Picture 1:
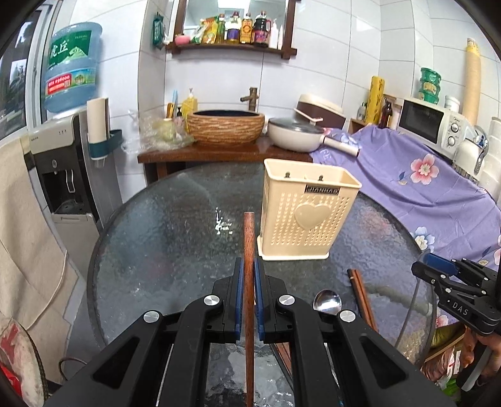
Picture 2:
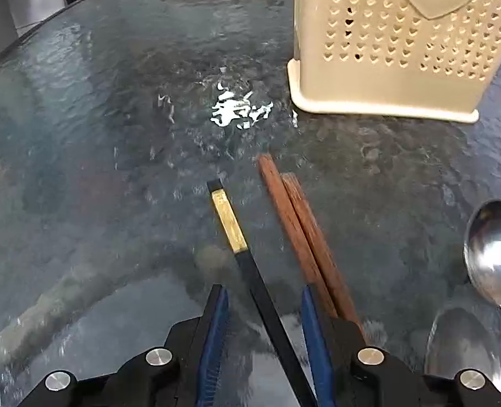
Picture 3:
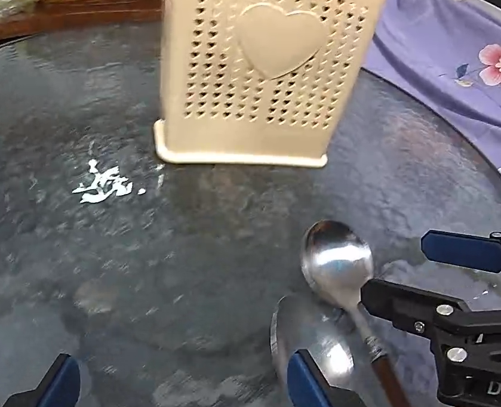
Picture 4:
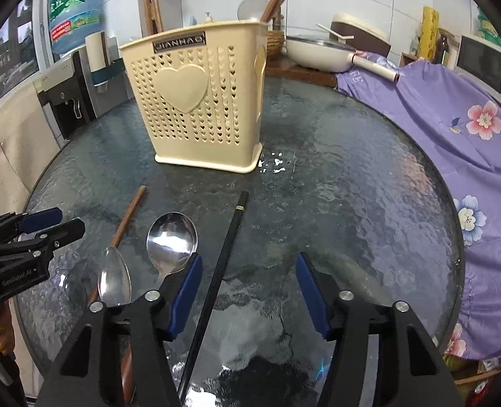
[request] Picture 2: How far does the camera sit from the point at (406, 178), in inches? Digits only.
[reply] 6.6
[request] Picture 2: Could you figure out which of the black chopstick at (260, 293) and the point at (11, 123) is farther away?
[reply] point at (11, 123)
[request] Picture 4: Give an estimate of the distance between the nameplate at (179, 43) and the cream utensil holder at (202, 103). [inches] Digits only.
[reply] 2.5
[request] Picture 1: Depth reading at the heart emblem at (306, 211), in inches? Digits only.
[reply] 10.8
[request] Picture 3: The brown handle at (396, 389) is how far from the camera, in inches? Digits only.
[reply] 6.0
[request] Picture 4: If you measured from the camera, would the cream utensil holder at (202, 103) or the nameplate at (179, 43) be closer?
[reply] nameplate
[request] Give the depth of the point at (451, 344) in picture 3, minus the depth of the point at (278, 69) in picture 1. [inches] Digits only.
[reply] -35.6
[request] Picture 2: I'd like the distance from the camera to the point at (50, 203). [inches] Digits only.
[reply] 6.5
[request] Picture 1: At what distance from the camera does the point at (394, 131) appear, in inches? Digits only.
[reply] 33.9
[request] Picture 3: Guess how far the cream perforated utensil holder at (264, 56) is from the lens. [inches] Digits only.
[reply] 8.6
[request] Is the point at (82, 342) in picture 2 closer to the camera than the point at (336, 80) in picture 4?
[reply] yep
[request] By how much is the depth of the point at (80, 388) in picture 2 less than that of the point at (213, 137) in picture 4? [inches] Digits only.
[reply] 5.1
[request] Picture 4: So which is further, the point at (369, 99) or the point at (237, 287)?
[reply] point at (369, 99)
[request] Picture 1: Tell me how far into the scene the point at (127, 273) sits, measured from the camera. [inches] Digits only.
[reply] 10.6
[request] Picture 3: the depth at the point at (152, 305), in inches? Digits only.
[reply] 6.6
